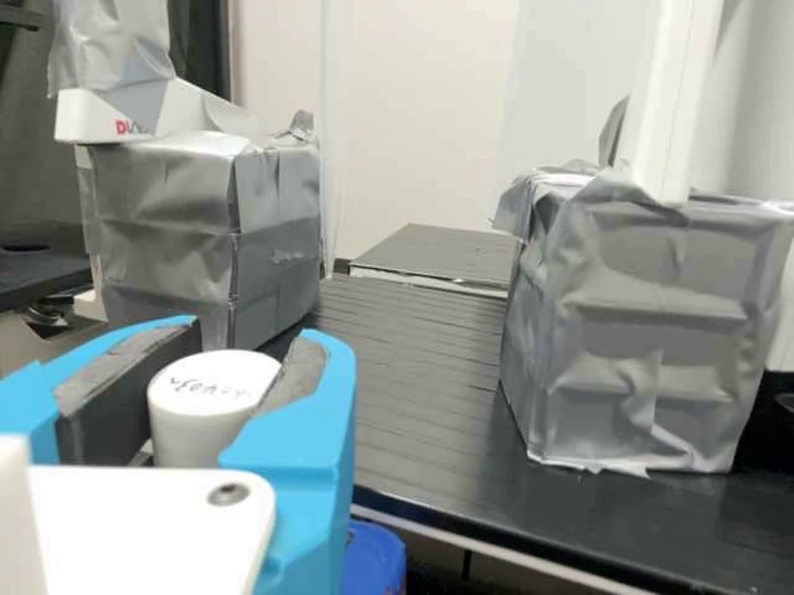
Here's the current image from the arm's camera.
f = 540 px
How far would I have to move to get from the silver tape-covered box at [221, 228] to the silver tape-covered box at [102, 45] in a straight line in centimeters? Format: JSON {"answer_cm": 10.3}
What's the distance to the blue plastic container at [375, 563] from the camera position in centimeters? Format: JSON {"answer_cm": 18.9}
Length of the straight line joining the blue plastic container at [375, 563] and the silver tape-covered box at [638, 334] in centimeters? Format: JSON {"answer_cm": 13.2}
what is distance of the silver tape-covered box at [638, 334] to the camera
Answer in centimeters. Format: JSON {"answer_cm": 21.6}
